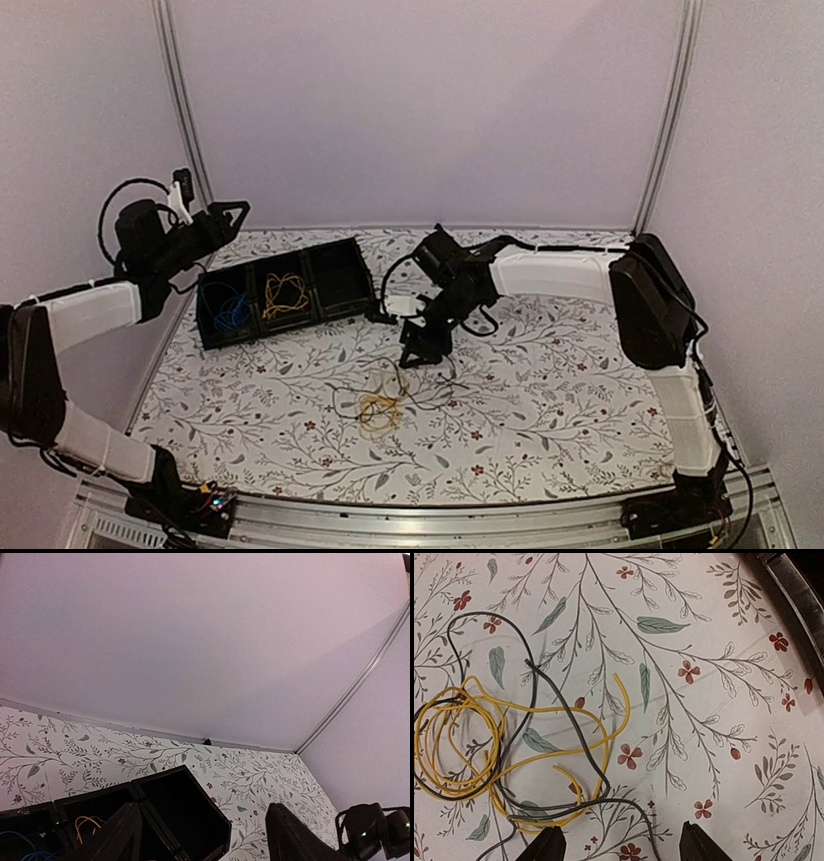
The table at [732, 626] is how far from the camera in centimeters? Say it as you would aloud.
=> Fifteen centimetres.
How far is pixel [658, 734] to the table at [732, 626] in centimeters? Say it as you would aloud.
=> Nine centimetres.
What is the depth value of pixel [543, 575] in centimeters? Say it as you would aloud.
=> Sixteen centimetres.
